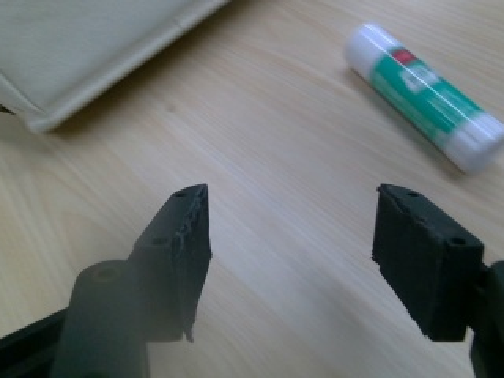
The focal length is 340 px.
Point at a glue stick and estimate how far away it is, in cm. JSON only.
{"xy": [462, 129], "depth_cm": 15.3}
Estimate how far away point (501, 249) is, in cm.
14.4
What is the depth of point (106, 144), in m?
0.195
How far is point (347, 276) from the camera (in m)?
0.144
